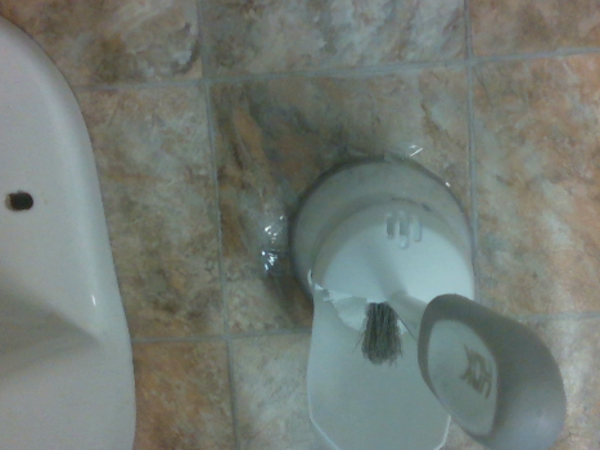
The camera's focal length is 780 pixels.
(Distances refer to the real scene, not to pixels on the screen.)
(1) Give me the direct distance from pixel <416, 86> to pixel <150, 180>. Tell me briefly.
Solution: Around 8.3 in, point to point.
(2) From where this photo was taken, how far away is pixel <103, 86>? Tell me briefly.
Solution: Somewhere near 23.1 in.
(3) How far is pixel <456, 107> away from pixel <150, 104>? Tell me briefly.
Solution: Approximately 9.0 in.
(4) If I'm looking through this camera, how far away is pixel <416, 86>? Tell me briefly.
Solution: Somewhere near 22.8 in.
